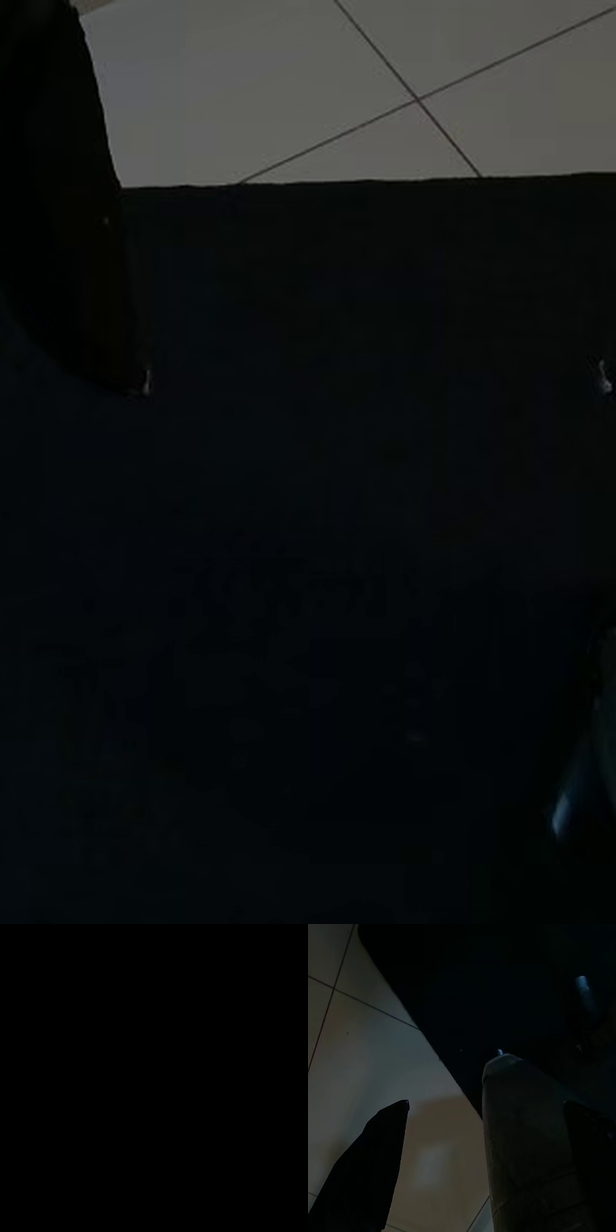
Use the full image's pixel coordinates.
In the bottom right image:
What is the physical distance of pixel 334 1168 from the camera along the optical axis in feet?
0.239

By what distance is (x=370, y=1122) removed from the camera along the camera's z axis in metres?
0.089

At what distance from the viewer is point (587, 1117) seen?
8.9 cm

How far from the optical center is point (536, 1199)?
9.5 cm

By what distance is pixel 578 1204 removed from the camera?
0.087 metres

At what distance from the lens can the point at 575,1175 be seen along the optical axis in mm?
93

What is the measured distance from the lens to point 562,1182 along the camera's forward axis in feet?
0.308
